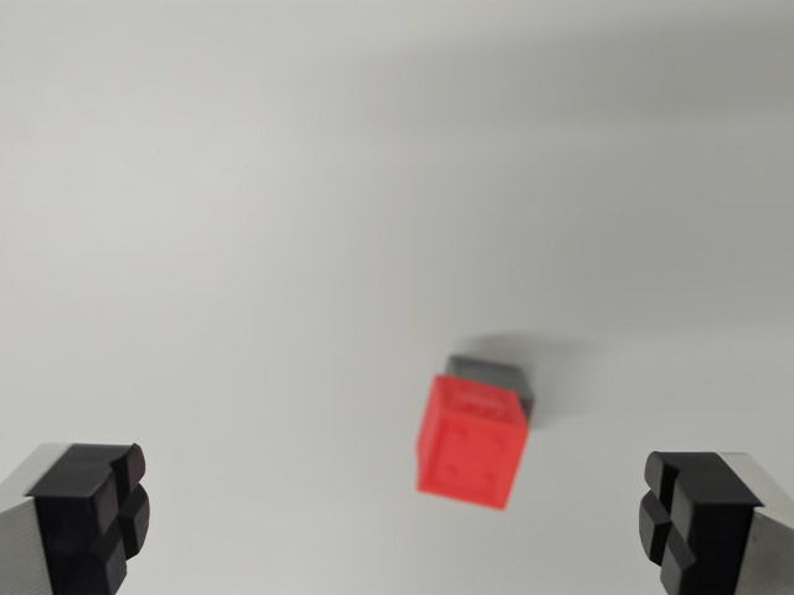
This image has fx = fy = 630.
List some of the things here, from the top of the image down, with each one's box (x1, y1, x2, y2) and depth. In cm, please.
gray block: [445, 356, 535, 420], 44.9 cm
red block: [417, 376, 529, 509], 36.3 cm

